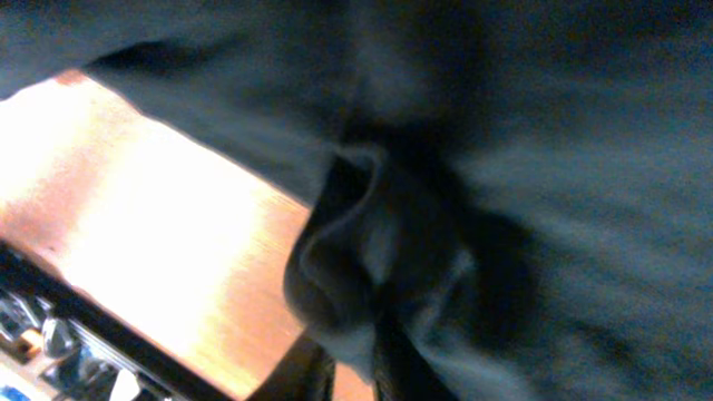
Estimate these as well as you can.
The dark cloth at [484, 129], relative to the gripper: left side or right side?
right
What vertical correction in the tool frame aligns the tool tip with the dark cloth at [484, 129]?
up by 5.0 centimetres
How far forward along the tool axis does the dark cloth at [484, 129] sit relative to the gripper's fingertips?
1.6 centimetres
